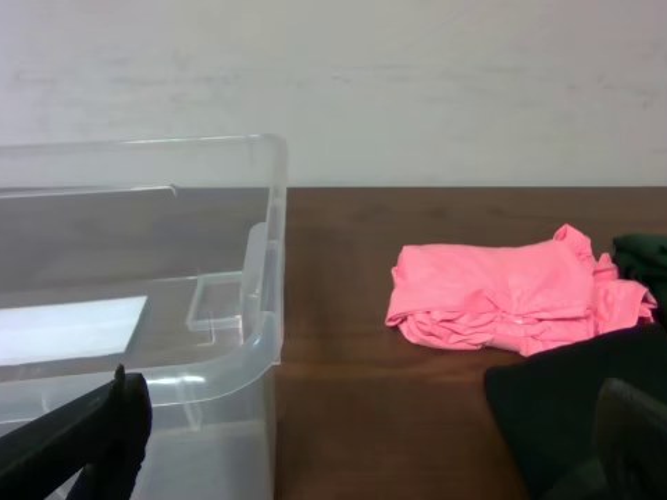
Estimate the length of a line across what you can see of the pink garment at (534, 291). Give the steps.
True size ≈ 19.1 cm
Edge pixels: (388, 311), (623, 280)
Size in the image = √((623 - 388)² + (311 - 280)²) = 237 px
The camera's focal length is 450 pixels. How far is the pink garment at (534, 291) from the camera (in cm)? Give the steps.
Distance from the camera = focal length × true size / size in the image = 450 × 19.1 / 237 = 36.3 cm
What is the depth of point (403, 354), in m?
0.343
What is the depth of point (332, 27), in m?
0.506
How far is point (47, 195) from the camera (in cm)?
33.8
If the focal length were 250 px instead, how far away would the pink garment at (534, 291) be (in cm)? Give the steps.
Distance from the camera = focal length × true size / size in the image = 250 × 19.1 / 237 = 20.1 cm
